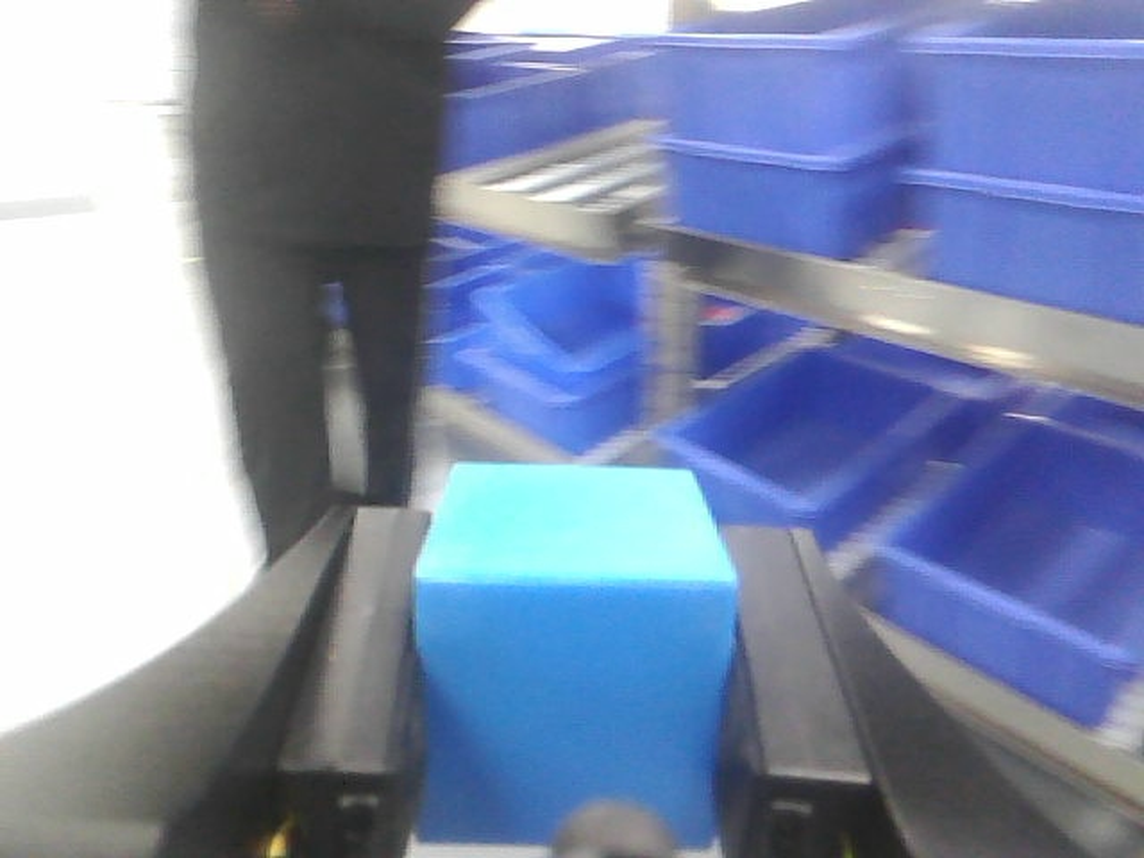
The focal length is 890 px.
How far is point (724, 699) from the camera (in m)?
0.096
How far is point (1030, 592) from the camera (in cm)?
132.3
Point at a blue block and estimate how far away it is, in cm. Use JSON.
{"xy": [578, 585], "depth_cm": 9.2}
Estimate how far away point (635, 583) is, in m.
0.092
